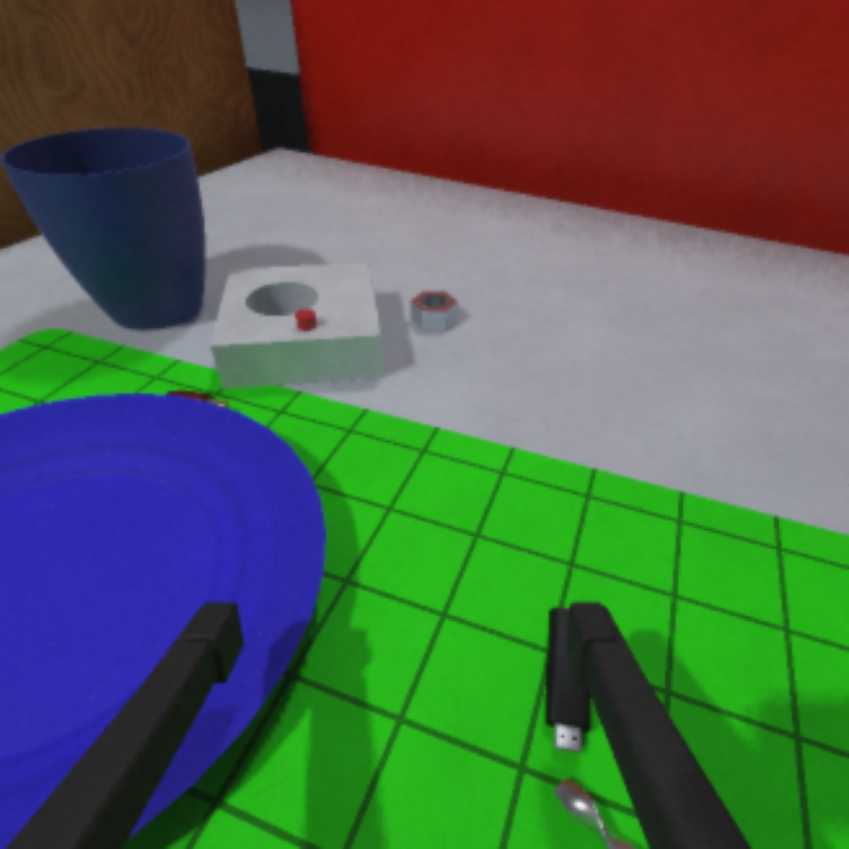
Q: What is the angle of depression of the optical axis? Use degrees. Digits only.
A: 40
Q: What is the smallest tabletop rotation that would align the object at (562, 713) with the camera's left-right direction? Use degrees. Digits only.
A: 78
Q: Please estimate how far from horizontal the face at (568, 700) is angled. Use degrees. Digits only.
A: 1
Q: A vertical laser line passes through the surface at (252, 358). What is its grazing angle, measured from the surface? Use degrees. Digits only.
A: 0
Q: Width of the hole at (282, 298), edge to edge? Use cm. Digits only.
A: 4.0
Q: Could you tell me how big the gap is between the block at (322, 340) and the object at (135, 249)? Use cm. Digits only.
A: 1.5
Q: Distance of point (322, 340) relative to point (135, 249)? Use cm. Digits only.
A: 11.0
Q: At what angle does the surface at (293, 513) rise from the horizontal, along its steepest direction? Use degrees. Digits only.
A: 13
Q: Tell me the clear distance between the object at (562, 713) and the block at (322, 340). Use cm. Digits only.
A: 16.2
